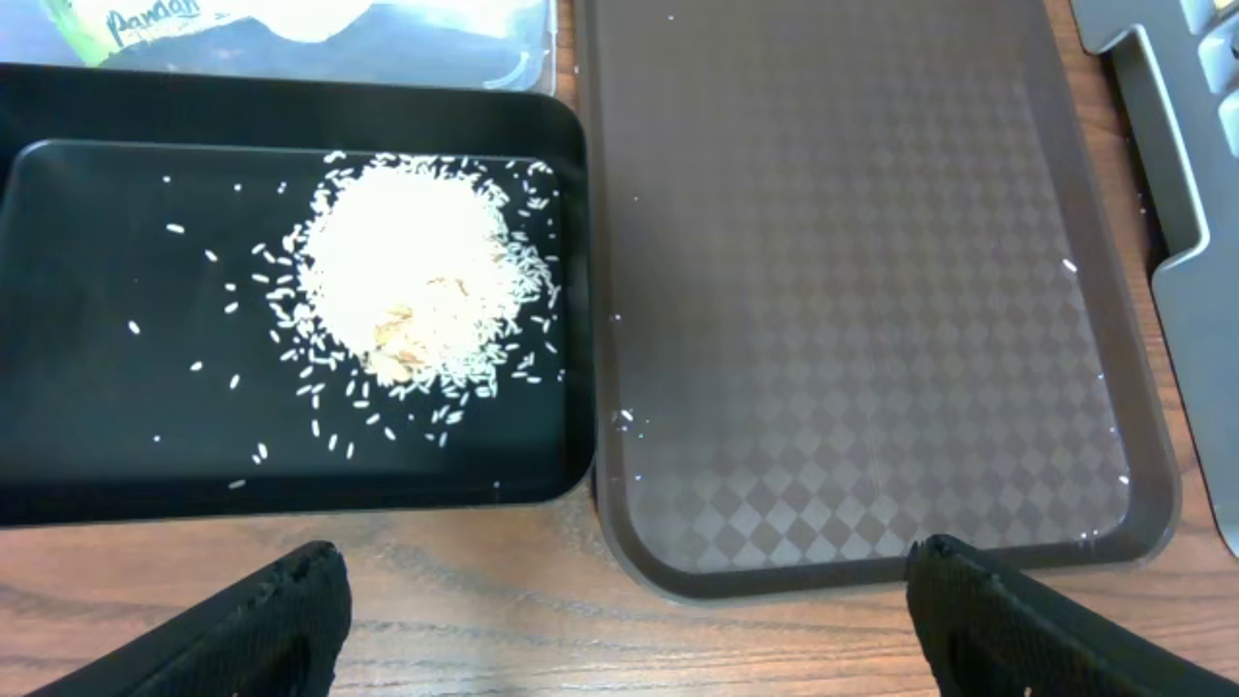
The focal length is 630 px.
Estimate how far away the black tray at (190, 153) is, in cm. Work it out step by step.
Physical size ≈ 19.0 cm
Edge pixels: (297, 84), (297, 510)
Size in pixels = 510 - 84 = 426 px
Distance = focal length × physical size / size in pixels = 630 × 19.0 / 426 = 28.1 cm
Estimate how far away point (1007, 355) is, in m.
0.339
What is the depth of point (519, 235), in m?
0.313
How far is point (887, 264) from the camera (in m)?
0.343
